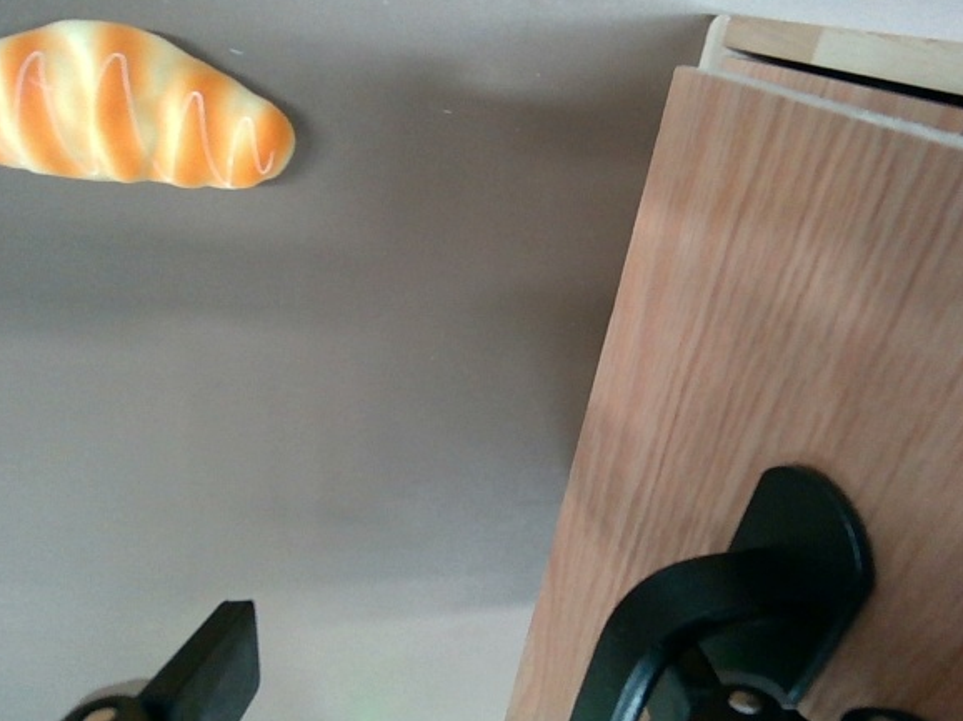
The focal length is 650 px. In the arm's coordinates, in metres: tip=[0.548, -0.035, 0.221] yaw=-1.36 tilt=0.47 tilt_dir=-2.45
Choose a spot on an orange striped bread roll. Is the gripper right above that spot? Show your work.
Orange striped bread roll: at (117, 105)
Where the gripper would land: (370, 250)
Offset right in the picture ≈ -0.091 m
Offset up in the picture ≈ 0.085 m
Picture right, in the arm's axes = (cos(yaw), sin(yaw)) = (cos(-1.36), sin(-1.36)) = (0.209, -0.978)
Picture up, in the arm's axes = (-sin(yaw), cos(yaw)) = (0.978, 0.209)
Move = offset right × picture right + offset up × picture up = -0.091 × (0.209, -0.978) + 0.085 × (0.978, 0.209) = (0.064, 0.107) m
Goal = tip + move = (0.548, -0.035) + (0.064, 0.107) = (0.612, 0.072) m
Distance to move = √(0.064² + 0.107²) = 0.125 m
Lined up (within 0.02 m)? 0.125 ≥ 0.02, so no
